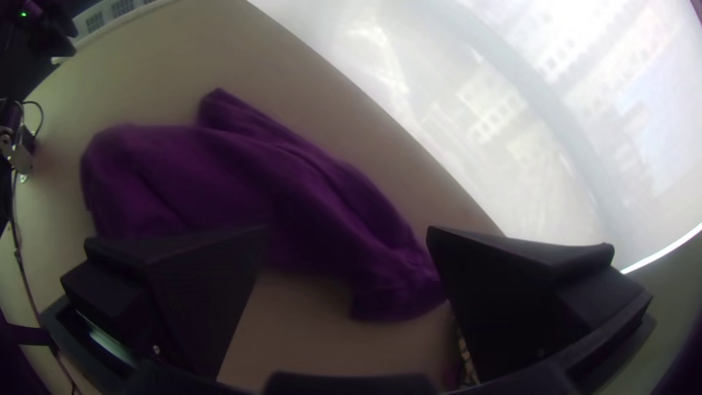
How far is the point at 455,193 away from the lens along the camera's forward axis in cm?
43.2

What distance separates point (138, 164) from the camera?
0.20m

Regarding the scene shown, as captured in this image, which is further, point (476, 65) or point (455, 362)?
point (476, 65)

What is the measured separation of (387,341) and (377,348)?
18 mm

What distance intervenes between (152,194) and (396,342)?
13.63 inches

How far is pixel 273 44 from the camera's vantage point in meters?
0.47

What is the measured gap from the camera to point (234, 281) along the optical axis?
0.07 metres

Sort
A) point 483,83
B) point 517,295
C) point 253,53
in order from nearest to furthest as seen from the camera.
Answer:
1. point 517,295
2. point 253,53
3. point 483,83

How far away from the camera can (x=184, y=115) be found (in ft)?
1.08

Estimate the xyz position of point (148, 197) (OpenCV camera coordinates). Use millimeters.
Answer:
(-211, 30, 196)

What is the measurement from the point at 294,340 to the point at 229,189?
0.19m

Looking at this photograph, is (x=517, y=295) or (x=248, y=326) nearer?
(x=517, y=295)

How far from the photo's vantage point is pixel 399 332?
28.3 centimetres

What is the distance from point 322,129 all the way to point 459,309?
1.166ft

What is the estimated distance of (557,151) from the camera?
1.556 feet

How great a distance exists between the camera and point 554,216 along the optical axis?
533 mm

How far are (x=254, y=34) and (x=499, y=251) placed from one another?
58.4 centimetres

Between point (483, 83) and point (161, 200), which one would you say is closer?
point (161, 200)

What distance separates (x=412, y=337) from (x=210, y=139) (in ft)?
1.19

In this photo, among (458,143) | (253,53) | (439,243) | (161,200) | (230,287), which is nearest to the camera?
(230,287)

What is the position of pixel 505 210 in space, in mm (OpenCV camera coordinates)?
(460, 127, 644)

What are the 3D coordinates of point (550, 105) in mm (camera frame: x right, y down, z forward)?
(469, -147, 444)

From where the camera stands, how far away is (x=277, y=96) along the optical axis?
0.41 metres
